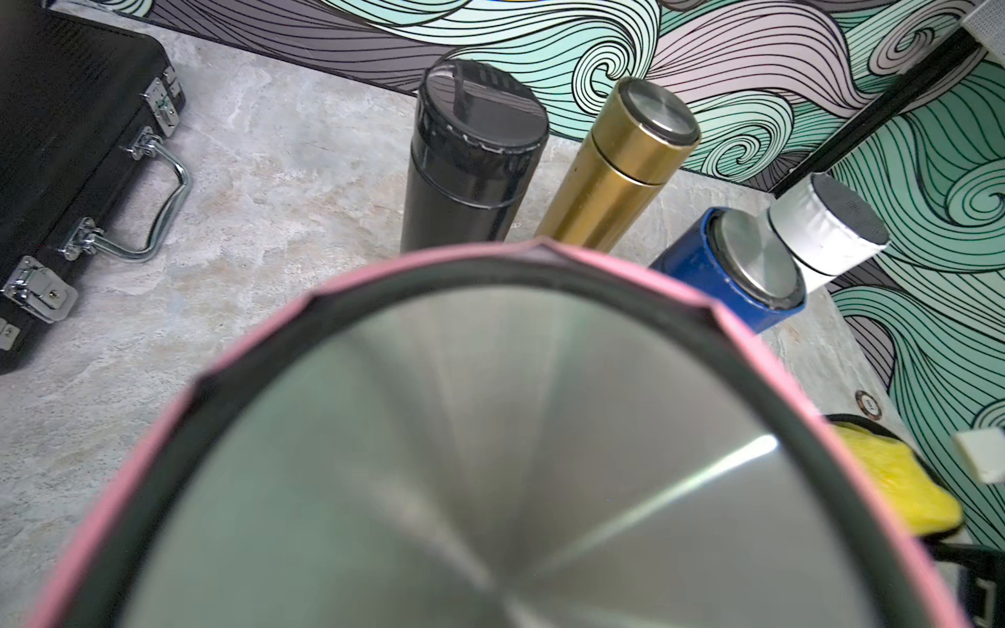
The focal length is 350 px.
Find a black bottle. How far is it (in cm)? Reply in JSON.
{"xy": [479, 136], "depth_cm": 14.9}
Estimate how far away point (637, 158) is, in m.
0.219
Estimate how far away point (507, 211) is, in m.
0.185
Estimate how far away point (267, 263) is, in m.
0.333
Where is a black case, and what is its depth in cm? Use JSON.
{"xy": [78, 68], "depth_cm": 29.2}
